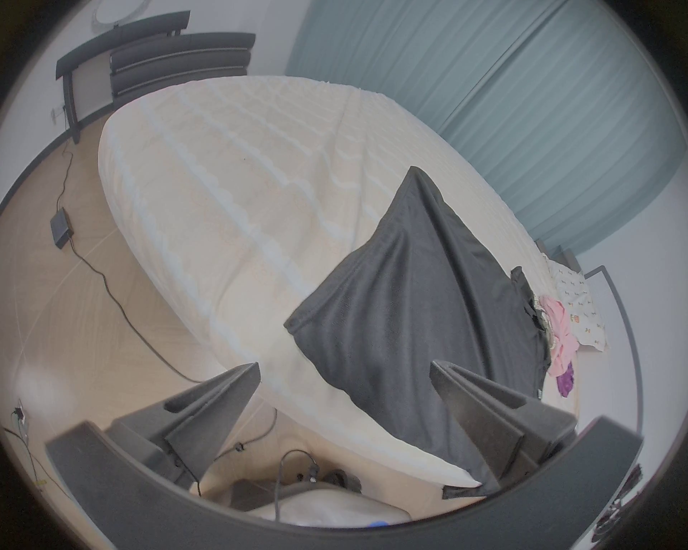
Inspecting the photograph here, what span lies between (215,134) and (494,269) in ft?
1.855

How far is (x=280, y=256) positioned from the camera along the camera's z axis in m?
0.159

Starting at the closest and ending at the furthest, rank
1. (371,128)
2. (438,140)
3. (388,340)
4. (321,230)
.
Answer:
1. (388,340)
2. (321,230)
3. (371,128)
4. (438,140)

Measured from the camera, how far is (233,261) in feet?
0.470

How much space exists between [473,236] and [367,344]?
14.23 inches

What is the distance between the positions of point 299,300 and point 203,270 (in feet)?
0.283

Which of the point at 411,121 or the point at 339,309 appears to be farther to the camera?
the point at 411,121

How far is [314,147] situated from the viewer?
25.6 centimetres

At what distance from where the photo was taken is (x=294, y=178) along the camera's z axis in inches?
7.99

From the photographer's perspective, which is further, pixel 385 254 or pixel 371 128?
pixel 371 128

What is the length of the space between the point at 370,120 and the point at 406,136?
0.505 ft

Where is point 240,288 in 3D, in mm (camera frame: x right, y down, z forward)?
(-83, 10, 139)

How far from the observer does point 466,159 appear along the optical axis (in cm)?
114.9

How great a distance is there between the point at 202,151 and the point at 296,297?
221 mm

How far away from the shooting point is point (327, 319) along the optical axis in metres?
0.151

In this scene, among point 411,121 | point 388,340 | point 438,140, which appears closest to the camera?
point 388,340

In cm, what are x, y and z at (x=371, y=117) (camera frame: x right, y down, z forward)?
(9.2, -50.8, 48.3)

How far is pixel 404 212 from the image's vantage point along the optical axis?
0.270 m

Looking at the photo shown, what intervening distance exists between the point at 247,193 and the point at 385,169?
0.867 feet

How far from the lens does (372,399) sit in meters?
0.135

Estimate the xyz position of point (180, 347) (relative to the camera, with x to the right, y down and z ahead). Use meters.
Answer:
(-0.445, 0.199, 0.387)

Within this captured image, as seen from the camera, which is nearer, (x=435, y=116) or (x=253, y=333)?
(x=253, y=333)

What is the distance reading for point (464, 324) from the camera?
0.729 feet
